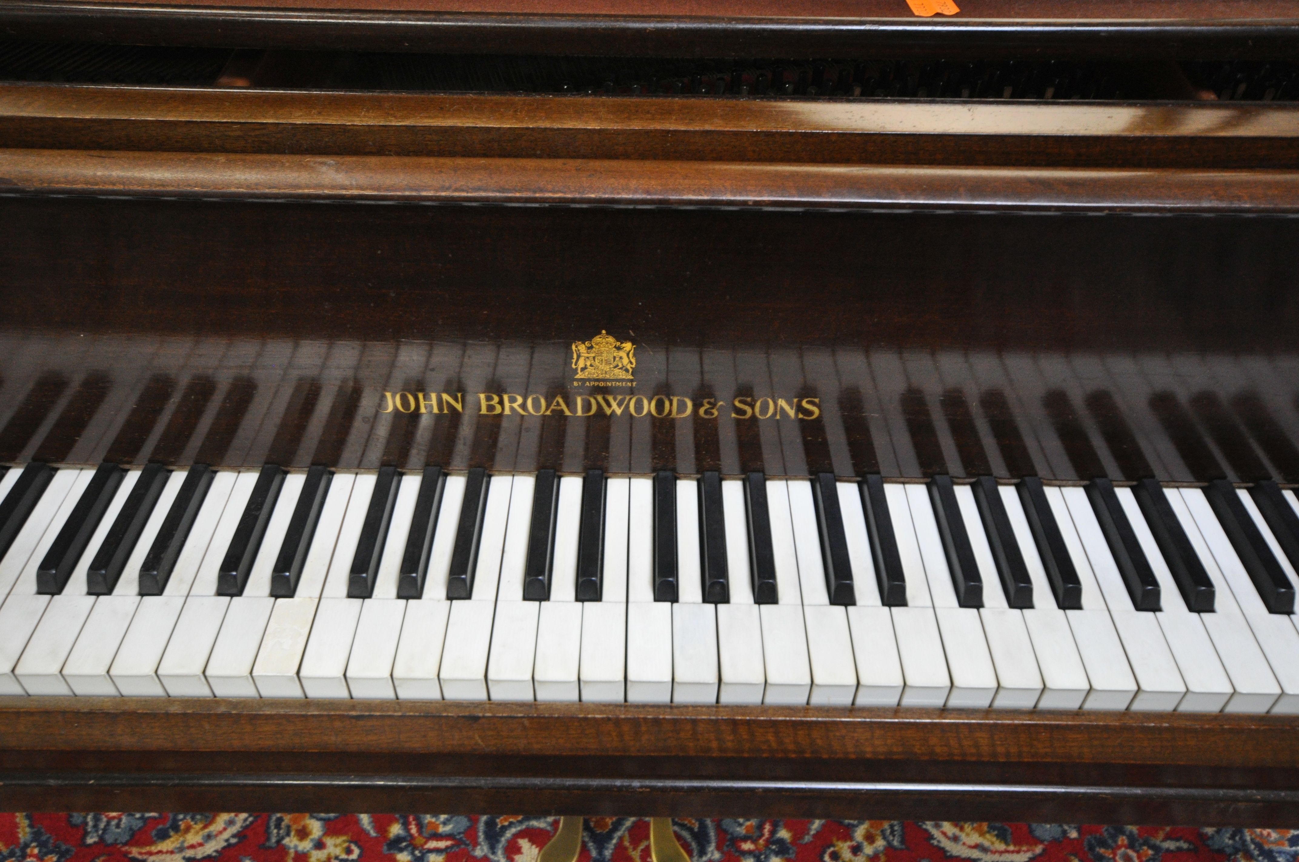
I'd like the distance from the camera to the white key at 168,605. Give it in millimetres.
571 mm
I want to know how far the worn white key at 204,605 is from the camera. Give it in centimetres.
57.1 cm
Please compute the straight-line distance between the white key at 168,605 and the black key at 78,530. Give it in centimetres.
7.6 cm
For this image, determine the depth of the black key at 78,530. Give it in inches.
23.4 in
